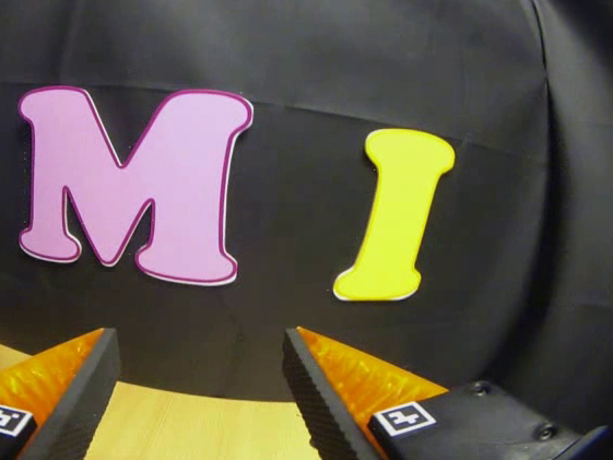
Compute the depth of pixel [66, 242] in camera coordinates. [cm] Around 41.5 cm.
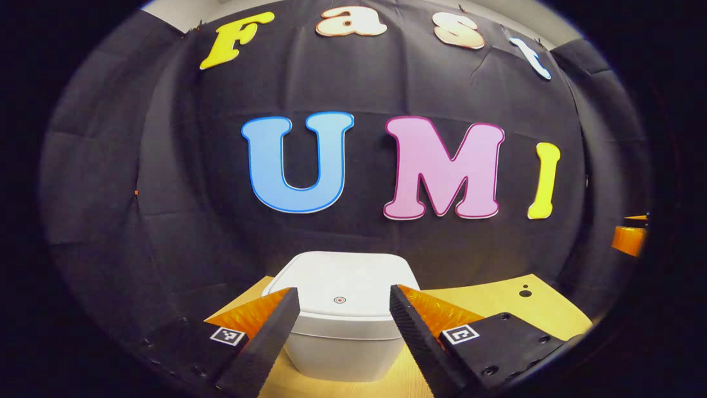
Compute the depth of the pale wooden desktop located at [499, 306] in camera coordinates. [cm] Around 47.9 cm.
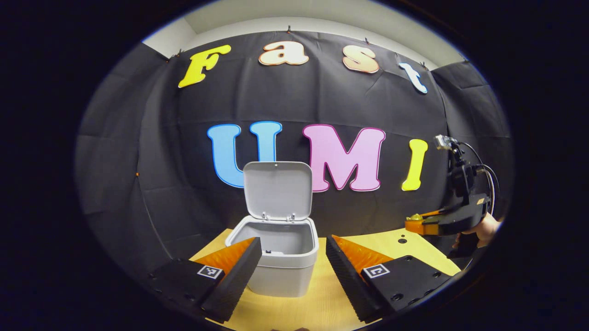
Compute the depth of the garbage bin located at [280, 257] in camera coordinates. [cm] Around 24.1 cm.
